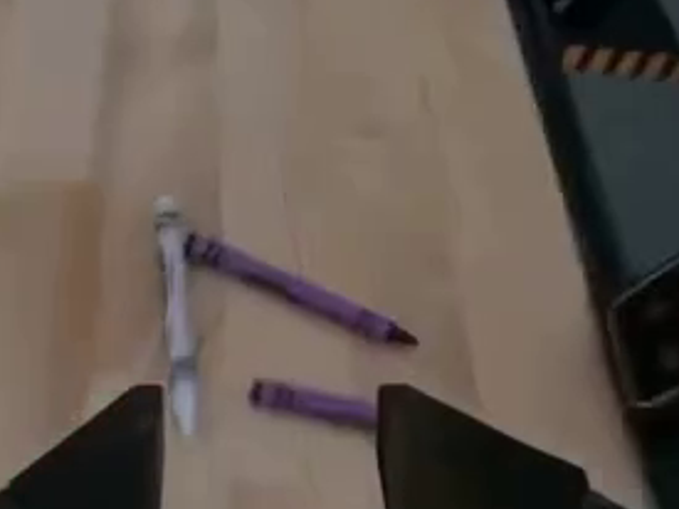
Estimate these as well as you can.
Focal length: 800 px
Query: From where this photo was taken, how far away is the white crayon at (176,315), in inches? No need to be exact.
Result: about 11 in
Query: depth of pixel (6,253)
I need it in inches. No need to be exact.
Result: about 11 in
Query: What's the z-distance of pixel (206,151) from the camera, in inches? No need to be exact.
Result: about 13 in
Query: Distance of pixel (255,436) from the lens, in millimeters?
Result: about 263 mm
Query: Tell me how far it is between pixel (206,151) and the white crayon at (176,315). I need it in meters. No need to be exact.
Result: about 0.08 m
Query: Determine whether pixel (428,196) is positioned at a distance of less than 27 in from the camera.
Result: yep
